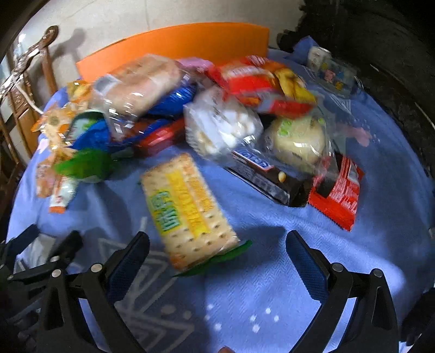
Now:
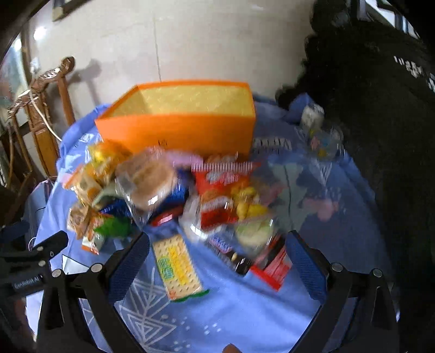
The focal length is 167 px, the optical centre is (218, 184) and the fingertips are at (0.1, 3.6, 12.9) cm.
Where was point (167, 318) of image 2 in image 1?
[174, 312]
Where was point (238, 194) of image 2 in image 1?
[275, 72]
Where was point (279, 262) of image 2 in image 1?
[345, 182]
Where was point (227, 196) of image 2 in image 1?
[262, 68]
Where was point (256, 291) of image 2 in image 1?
[324, 230]
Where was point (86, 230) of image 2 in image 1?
[54, 185]
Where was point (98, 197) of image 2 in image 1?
[70, 128]
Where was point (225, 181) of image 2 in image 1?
[253, 61]
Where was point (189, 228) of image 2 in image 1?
[201, 132]
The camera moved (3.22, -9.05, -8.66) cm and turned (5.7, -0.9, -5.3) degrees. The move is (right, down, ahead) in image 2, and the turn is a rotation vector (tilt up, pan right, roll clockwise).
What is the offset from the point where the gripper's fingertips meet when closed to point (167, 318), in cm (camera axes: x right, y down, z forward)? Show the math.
In image 1: (174, 312)
Lens distortion: too large to triangulate
Estimated depth ≈ 16.9 cm
Right of the camera ≈ -7.1 cm
Down from the camera ≈ 18.8 cm
From the fingertips = (right, down, depth) − fingertips = (-7.1, 18.8, 16.9) − (0.1, 3.6, 12.9) = (-7.2, 15.2, 4.0) cm
Is that point where the fingertips would close? no
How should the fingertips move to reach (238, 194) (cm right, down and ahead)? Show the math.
In image 1: (275, 72)
Lens distortion: too large to triangulate
Estimated depth ≈ 20.2 cm
Right of the camera = (x − centre x) × depth ÷ focal length = (238 − 218) × 20.2 ÷ 167 = 2.4 cm
Down from the camera = (y − centre y) × depth ÷ focal length = (194 − 184) × 20.2 ÷ 167 = 1.2 cm
From the fingertips = (right, down, depth) − fingertips = (2.4, 1.2, 20.2) − (0.1, 3.6, 12.9) = (2.3, -2.4, 7.3) cm
Is that point where the fingertips would close? no
